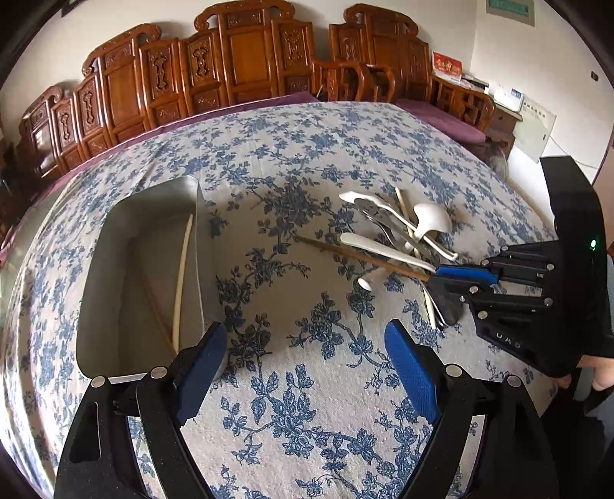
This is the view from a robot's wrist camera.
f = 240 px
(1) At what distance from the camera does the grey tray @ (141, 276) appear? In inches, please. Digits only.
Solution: 8.2
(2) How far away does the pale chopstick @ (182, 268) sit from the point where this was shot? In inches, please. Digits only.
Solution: 8.5
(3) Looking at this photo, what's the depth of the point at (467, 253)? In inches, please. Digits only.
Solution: 9.0
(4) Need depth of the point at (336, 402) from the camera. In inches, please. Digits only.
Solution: 5.7
